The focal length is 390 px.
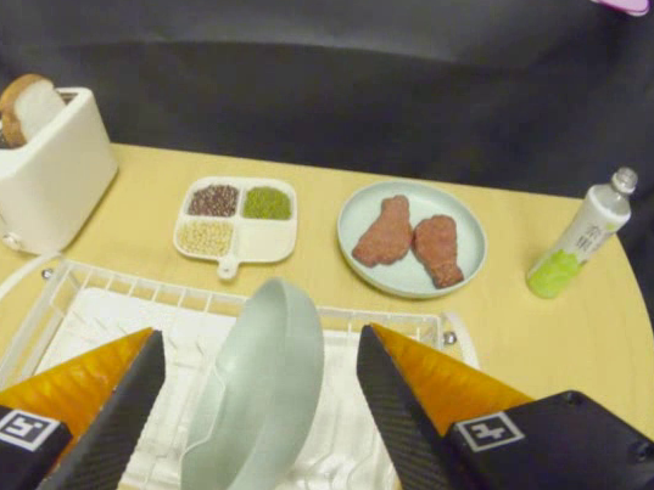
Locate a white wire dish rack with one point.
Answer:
(200, 362)

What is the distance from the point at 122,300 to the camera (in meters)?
0.400

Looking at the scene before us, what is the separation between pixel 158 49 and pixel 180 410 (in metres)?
0.626

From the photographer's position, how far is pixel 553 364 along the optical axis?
1.351 feet

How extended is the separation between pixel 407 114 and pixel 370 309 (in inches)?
16.12

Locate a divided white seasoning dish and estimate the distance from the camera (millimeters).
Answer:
(236,219), 507 millimeters

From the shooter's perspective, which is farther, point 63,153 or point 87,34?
point 87,34

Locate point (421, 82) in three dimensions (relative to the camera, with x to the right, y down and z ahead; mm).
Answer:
(170, -305, 596)

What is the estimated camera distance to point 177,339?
1.257 feet

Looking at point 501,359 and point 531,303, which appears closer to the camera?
point 501,359

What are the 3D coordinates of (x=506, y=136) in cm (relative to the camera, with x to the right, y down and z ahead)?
(35.3, -22.0, 67.5)

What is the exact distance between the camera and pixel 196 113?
658mm

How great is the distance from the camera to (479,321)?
1.489 feet

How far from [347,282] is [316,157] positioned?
36.1 cm

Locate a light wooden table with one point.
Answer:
(560,342)

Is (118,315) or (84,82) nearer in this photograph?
(118,315)

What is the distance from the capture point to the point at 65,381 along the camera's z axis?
0.094 m

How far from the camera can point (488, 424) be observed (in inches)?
3.13

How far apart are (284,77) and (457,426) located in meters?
0.642

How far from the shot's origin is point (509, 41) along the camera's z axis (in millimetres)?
517
